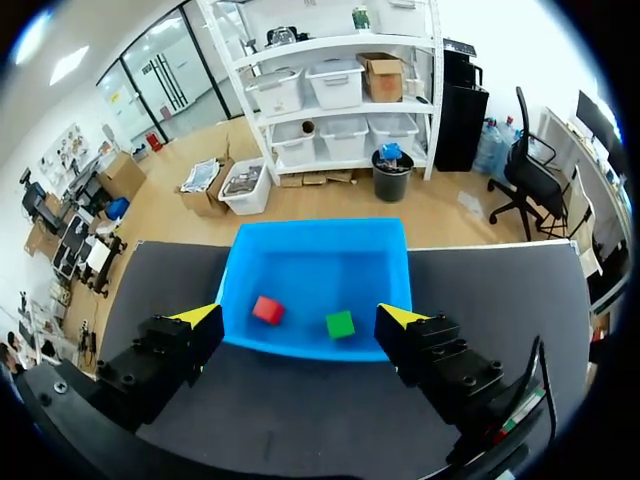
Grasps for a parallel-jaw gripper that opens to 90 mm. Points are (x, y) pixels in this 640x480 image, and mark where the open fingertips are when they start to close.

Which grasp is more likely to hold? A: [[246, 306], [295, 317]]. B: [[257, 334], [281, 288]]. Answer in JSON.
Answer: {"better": "B", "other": "blocked"}

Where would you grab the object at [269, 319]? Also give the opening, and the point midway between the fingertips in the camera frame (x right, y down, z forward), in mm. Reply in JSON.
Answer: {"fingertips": [[263, 328], [281, 297]], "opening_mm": 52, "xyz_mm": [-49, 111, 278]}

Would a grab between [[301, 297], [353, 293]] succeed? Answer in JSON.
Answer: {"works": false, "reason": "misses"}

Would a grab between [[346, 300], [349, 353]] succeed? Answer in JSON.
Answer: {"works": true}

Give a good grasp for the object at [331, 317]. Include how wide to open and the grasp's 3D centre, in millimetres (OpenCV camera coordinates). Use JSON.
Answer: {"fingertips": [[322, 330], [360, 323]], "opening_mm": 50, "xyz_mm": [43, 120, 248]}

